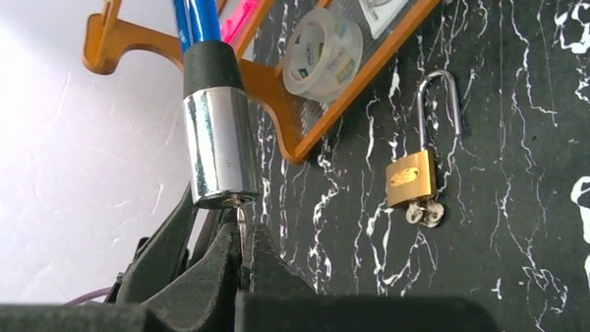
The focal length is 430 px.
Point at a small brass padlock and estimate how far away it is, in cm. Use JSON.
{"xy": [409, 173], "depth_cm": 42.0}
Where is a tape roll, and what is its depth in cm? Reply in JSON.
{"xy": [323, 60], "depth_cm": 50.1}
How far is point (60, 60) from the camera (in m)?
0.72
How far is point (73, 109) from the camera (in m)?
0.72
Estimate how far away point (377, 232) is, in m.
0.47
